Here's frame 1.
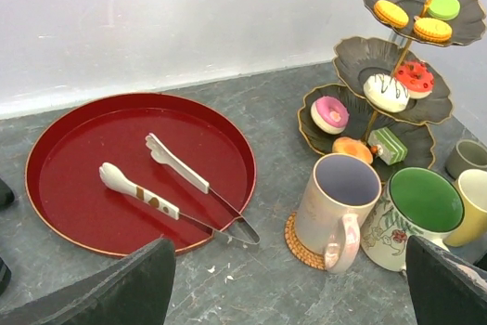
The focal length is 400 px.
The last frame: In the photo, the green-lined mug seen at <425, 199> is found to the right of the gripper.
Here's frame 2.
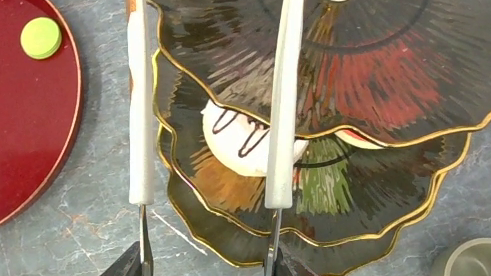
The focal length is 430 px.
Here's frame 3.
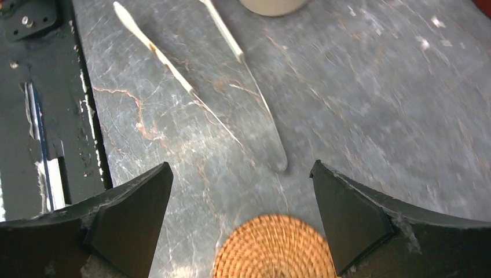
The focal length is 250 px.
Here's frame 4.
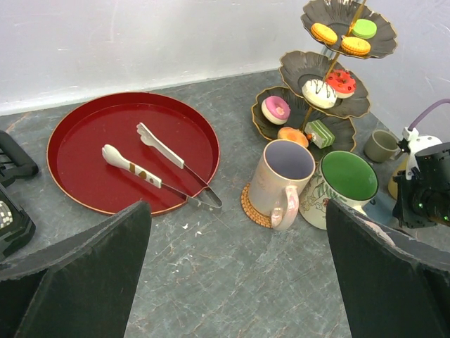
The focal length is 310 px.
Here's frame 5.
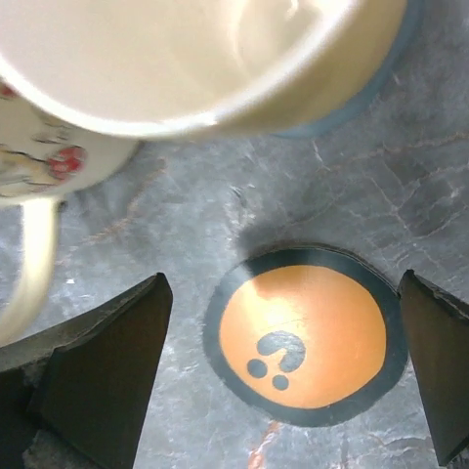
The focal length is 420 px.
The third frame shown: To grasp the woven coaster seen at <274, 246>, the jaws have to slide right.
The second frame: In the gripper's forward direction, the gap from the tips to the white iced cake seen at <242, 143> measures 11.0 cm.
